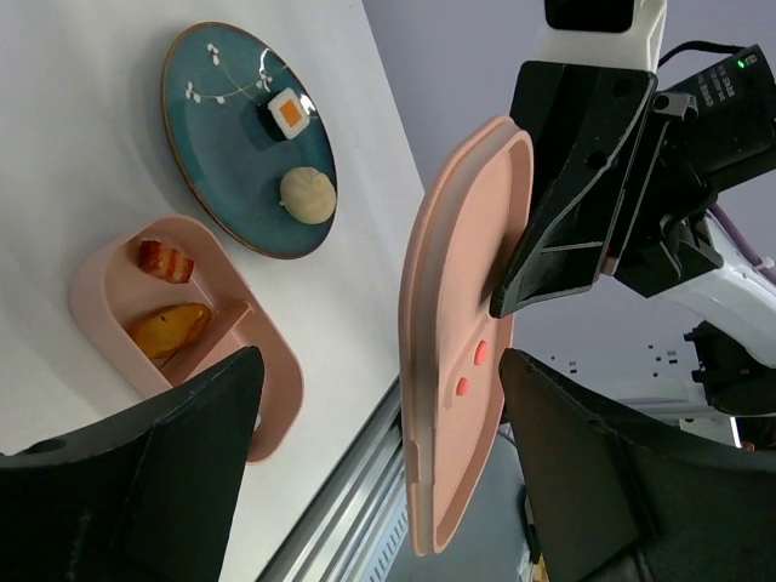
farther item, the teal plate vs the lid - the teal plate
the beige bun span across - 2.1 inches
